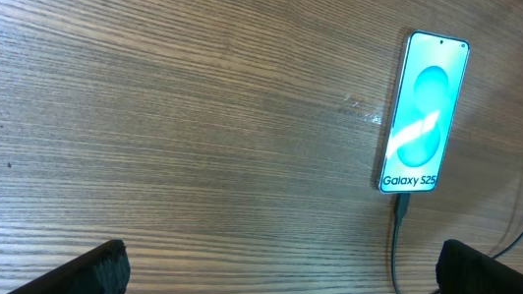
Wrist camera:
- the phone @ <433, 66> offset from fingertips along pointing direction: 0.21 m
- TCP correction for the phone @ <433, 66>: 0.13 m to the right; 0.01 m up
